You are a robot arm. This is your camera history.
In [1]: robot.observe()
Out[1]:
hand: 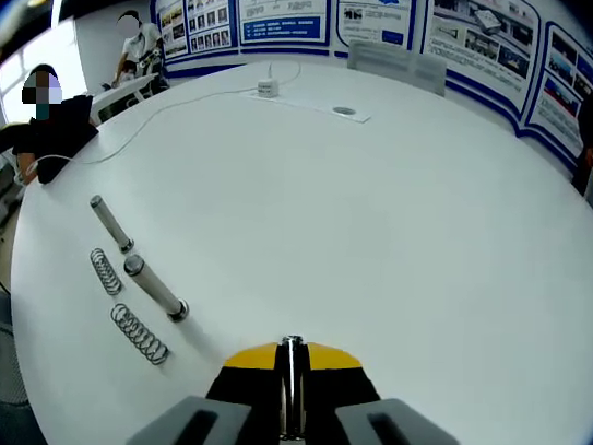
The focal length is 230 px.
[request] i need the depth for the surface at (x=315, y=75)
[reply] Approximately 0.628 meters.
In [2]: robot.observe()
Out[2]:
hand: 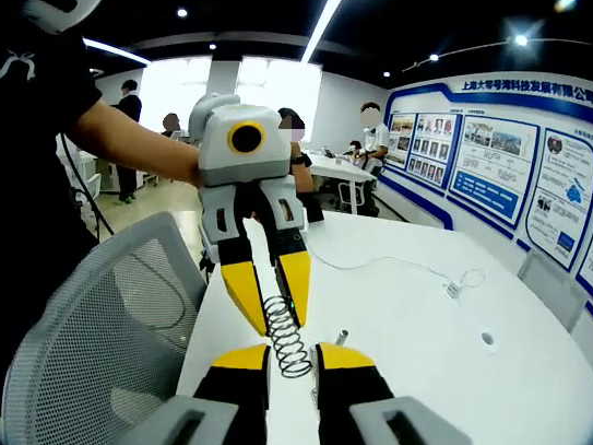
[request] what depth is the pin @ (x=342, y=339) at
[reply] Around 0.281 meters.
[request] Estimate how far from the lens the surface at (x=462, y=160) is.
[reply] Somewhere near 2.251 meters.
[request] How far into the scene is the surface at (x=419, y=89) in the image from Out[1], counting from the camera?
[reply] Somewhere near 0.672 meters.
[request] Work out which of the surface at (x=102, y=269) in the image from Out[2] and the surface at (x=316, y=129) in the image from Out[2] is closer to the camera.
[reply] That's the surface at (x=102, y=269) in the image from Out[2].
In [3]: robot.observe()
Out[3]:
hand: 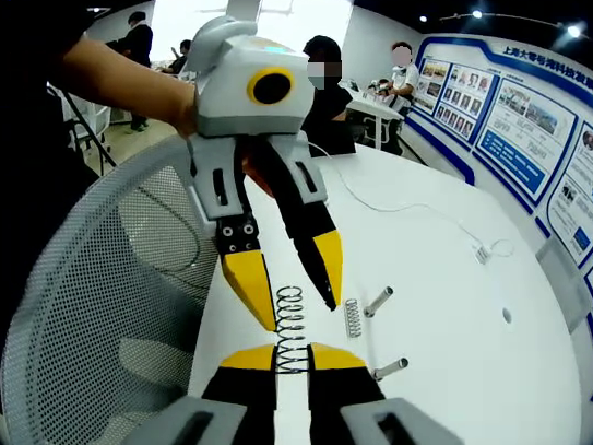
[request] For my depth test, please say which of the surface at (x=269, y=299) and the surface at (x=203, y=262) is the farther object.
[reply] the surface at (x=203, y=262)
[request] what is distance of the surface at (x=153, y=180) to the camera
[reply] Approximately 0.243 meters.
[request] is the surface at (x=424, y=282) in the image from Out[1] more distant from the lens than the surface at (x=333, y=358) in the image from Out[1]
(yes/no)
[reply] yes
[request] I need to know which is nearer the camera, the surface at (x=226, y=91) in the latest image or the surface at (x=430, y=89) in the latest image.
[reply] Pretty sure it's the surface at (x=226, y=91) in the latest image.
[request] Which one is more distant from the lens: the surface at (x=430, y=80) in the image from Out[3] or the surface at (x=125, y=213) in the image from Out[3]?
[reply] Looks like the surface at (x=430, y=80) in the image from Out[3].
